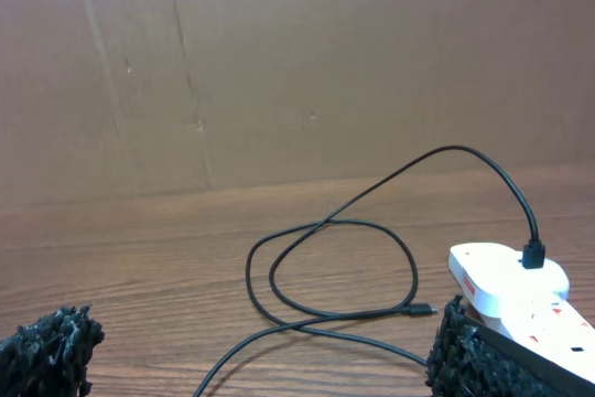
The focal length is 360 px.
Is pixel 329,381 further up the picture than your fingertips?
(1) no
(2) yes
1
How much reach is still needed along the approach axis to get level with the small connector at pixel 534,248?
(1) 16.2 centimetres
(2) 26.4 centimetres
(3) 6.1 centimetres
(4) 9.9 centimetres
1
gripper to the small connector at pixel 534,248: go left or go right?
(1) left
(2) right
2
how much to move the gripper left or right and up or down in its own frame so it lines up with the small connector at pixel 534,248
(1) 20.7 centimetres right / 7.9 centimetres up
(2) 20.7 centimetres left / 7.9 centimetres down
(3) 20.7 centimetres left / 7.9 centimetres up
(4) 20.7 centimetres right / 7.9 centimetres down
4
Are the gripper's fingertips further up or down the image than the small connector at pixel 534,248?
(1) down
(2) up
1
